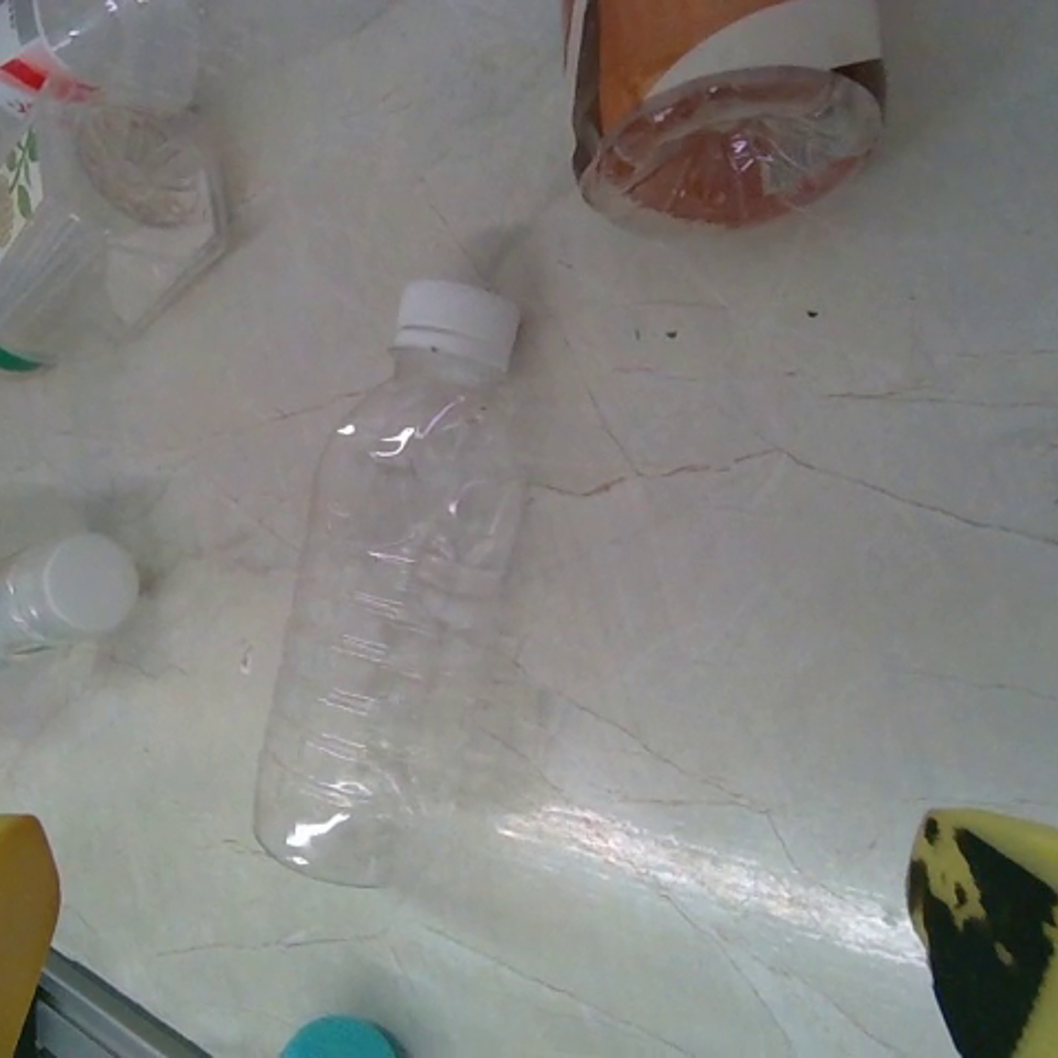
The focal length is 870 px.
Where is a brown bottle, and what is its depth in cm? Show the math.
Pixel: (724, 111)
Edges: (574, 114), (882, 114)
Span in pixels = 882 - 574 = 308 px
True span ≈ 5.7 cm
Distance = focal length * true span / span in pixels = 870 * 5.7 / 308 = 16.1 cm
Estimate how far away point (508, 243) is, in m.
0.243
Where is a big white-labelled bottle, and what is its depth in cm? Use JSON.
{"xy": [120, 54], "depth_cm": 27.6}
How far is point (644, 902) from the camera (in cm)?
22.7
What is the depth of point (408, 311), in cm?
22.6
